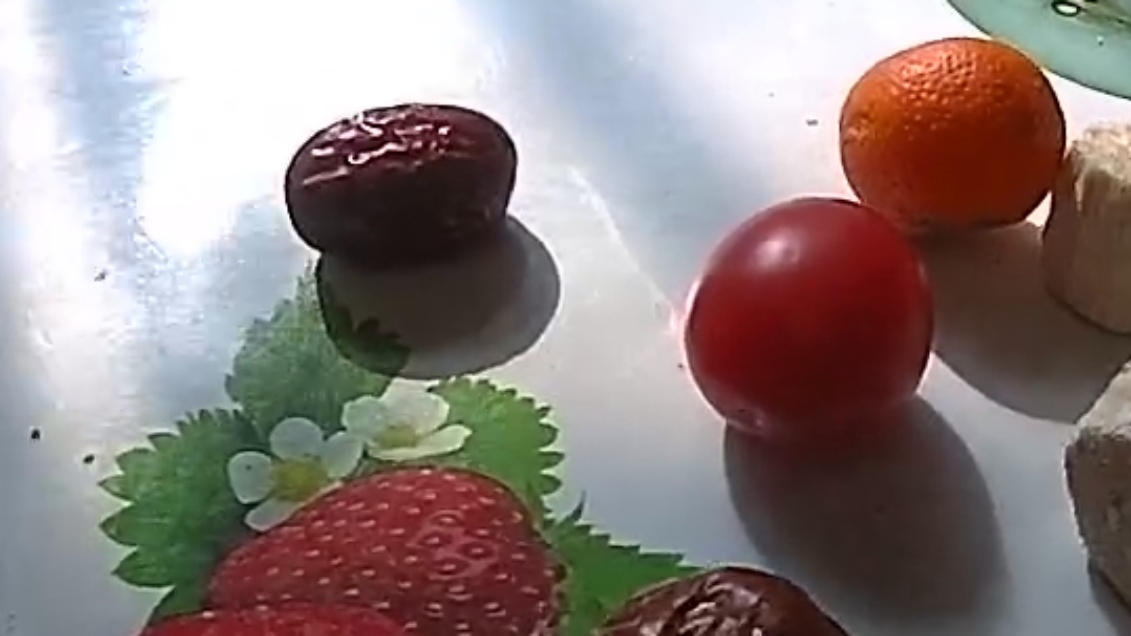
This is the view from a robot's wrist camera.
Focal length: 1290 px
Tell me the width of the red tomato at [811, 311] in the real world.
a) 2.9 cm b) 1.7 cm
-> a) 2.9 cm
Do you think the red tomato at [811, 311] or the wrinkled red date at [391, 187] is closer to the camera?
a) the wrinkled red date b) the red tomato
-> b) the red tomato
Measure the wrinkled red date at [391, 187] for me, longest side.
a) 2.1 cm b) 3.1 cm
-> b) 3.1 cm
